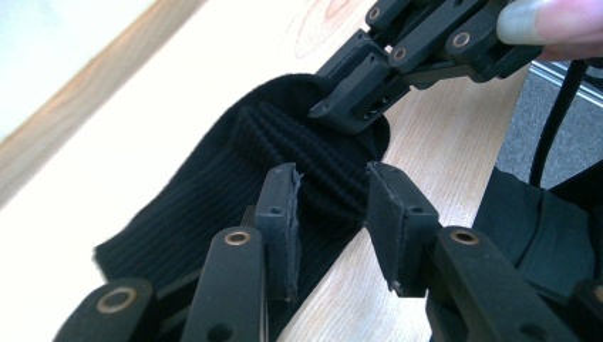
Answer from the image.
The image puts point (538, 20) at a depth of 8.3 centimeters.
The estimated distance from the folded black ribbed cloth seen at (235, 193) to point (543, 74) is 121.3 centimeters.
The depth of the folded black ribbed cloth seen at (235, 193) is 13.3 centimeters.
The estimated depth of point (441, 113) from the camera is 18.7 centimeters.
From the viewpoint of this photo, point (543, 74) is 98.2 centimeters away.
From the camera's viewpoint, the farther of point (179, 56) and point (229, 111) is point (179, 56).
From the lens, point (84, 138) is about 16.1 centimeters away.
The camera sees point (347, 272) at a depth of 15.2 centimeters.
